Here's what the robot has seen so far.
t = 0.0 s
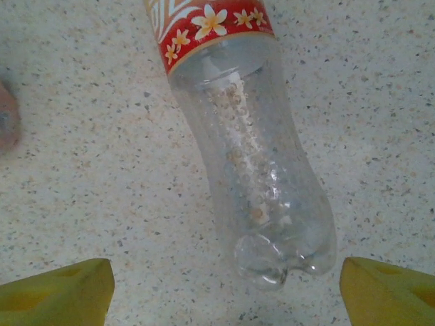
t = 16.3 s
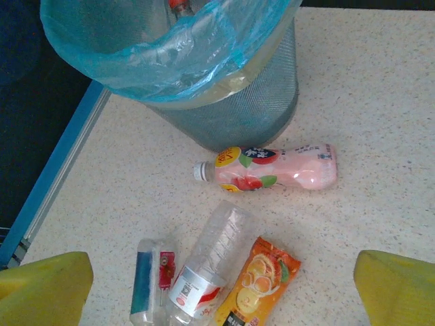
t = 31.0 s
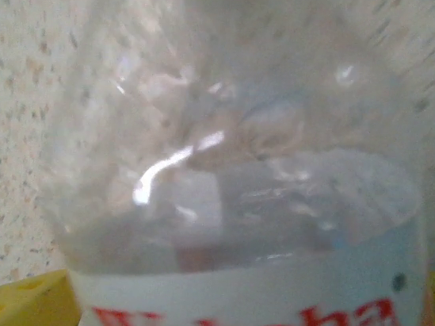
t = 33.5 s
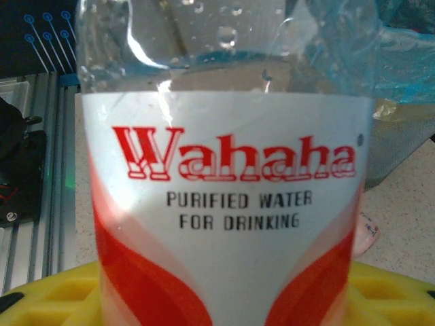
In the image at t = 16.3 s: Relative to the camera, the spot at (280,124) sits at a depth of 16.1 inches.
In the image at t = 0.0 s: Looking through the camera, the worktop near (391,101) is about 6.9 inches away.
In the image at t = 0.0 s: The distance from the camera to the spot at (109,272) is 3.6 inches.
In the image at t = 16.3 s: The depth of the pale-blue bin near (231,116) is 12.6 inches.
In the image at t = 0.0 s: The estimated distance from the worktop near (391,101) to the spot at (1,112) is 10.1 inches.
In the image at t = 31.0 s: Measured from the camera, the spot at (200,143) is 3.8 inches away.
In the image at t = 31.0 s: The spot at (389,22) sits 3.2 inches from the camera.
